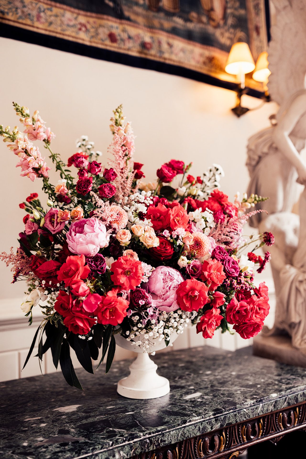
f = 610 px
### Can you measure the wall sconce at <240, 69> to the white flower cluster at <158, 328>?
1.14m

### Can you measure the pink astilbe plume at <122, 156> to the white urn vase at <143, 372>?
0.52m

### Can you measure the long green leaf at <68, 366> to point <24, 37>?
0.94m

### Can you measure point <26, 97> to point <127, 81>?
0.35m

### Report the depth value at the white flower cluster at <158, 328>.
1.36m

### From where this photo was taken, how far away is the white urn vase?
1.46m

